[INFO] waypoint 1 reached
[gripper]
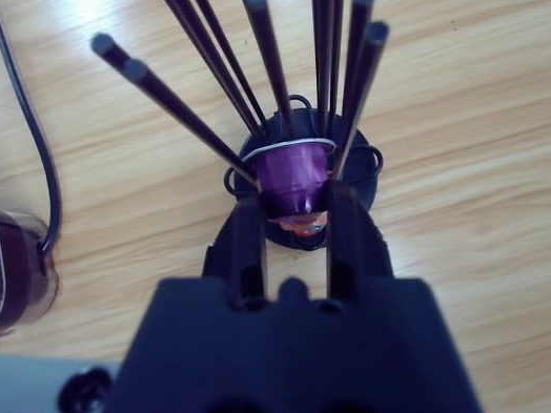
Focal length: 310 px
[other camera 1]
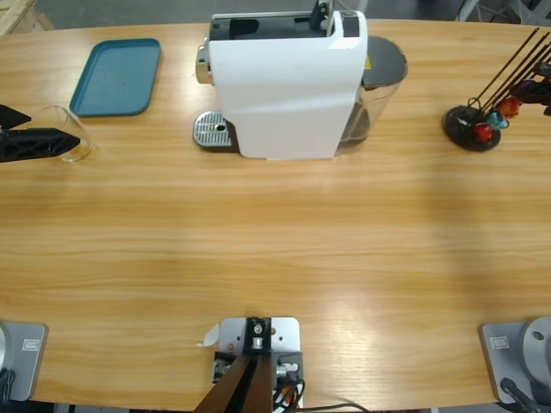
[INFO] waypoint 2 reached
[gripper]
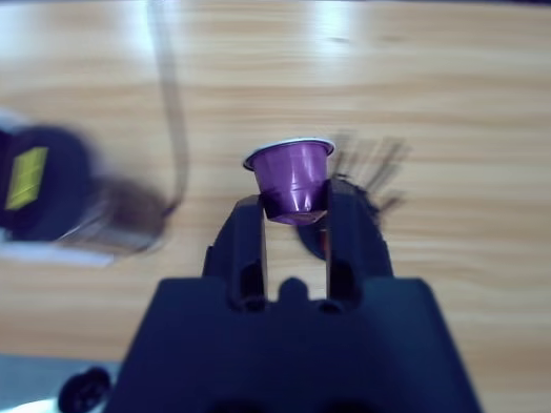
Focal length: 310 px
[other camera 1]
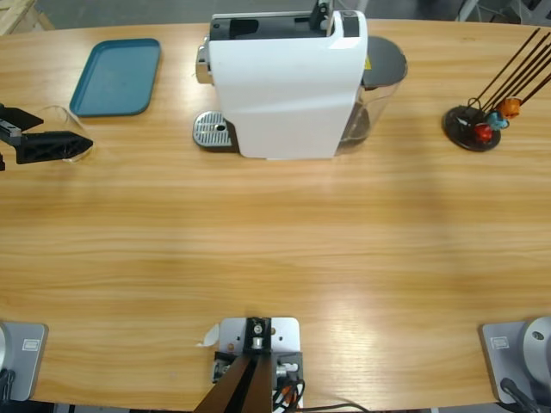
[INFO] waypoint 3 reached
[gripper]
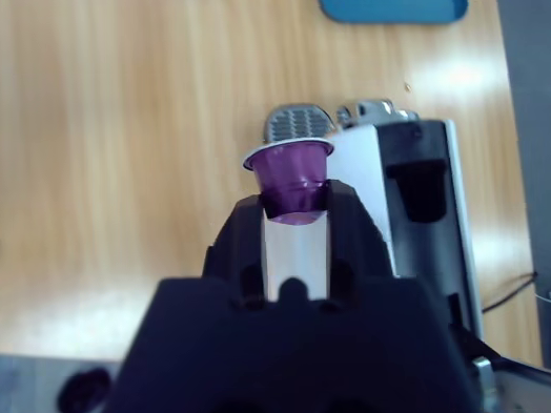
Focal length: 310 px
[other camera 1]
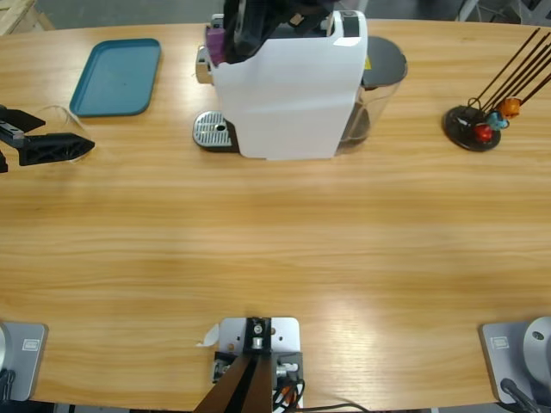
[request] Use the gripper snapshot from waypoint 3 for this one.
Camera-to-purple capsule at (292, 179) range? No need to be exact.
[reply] The depth is 11 cm.
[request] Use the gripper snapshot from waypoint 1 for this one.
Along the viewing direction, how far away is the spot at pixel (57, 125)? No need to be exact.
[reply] 28 cm.
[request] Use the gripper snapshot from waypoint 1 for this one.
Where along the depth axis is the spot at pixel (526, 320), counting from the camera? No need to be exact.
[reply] Close to 21 cm.
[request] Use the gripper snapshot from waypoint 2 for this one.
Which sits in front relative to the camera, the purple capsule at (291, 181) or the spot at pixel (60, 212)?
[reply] The nearer one is the purple capsule at (291, 181).
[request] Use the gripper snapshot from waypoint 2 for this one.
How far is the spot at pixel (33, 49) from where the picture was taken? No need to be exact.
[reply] Maybe 49 cm.
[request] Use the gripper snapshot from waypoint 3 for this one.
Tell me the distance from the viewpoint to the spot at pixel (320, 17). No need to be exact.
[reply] 40 cm, roughly.
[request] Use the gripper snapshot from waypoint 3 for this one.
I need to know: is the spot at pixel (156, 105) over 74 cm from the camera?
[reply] Nope
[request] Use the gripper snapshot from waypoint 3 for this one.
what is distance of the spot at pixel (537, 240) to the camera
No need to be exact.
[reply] About 147 cm from the camera.
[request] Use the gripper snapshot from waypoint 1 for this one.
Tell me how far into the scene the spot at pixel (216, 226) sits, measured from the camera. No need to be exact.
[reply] 25 cm from the camera.
